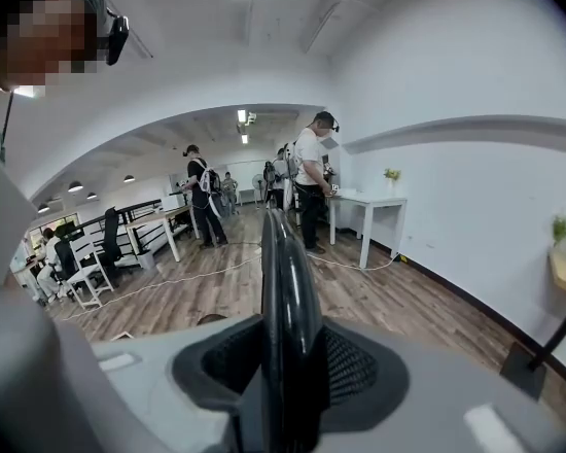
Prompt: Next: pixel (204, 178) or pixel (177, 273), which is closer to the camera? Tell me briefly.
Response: Pixel (177, 273) is nearer.

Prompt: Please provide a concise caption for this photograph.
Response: Several people stand or sit at tables in a bright, white-walled workspace, viewed from behind a black gripper.

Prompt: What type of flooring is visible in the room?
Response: Wood-look plank flooring

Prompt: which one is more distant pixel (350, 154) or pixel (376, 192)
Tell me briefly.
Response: Pixel (350, 154), by depth.

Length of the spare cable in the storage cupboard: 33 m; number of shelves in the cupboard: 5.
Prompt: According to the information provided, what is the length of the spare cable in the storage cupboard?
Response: The spare cable in the storage cupboard is 33 m long.

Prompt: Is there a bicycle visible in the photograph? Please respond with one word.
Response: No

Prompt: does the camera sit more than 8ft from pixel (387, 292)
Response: no

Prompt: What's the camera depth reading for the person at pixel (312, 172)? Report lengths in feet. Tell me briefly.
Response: The person at pixel (312, 172) sits about 5.4ft away.

